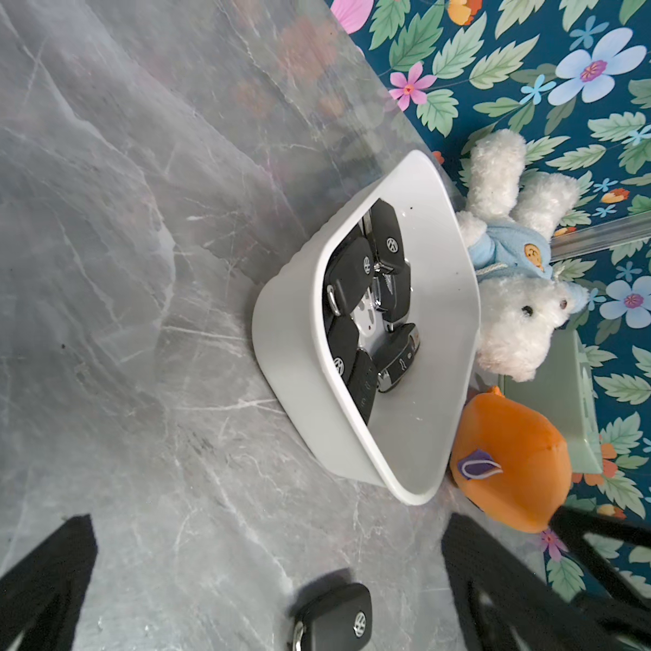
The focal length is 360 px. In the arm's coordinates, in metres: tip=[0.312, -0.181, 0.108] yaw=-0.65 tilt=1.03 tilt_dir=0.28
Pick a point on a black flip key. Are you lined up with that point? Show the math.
Black flip key: pixel (349, 272)
Where the gripper would land if lowered vertically: (123, 498)
Offset right in the image: about 0.127 m
Offset up in the image: about 0.129 m
Image right, in the arm's axes = (cos(yaw), sin(yaw)) = (cos(-0.65), sin(-0.65)) = (0.796, -0.605)
Image up, in the arm's axes = (-sin(yaw), cos(yaw)) = (0.605, 0.796)
Move = offset right * image right + offset up * image up = 0.127 * (0.796, -0.605) + 0.129 * (0.605, 0.796) = (0.179, 0.026) m
Target = tip + move = (0.312, -0.181) + (0.179, 0.026) = (0.491, -0.155) m
Distance to move = sqrt(0.179^2 + 0.026^2) = 0.181 m
Lined up (within 0.02 m)? 0.181 >= 0.02, so no
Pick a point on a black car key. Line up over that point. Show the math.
Black car key: pixel (334, 620)
Where the gripper would land if lowered vertically: (123, 498)
Offset right in the image: about 0.128 m
Offset up in the image: about -0.073 m
Image right, in the arm's axes = (cos(yaw), sin(yaw)) = (cos(-0.65), sin(-0.65)) = (0.796, -0.605)
Image up, in the arm's axes = (-sin(yaw), cos(yaw)) = (0.605, 0.796)
Move = offset right * image right + offset up * image up = 0.128 * (0.796, -0.605) + (-0.073) * (0.605, 0.796) = (0.058, -0.136) m
Target = tip + move = (0.312, -0.181) + (0.058, -0.136) = (0.370, -0.317) m
Distance to move = sqrt(0.058^2 + (-0.136)^2) = 0.148 m
Already lined up (within 0.02 m)? 0.148 >= 0.02, so no
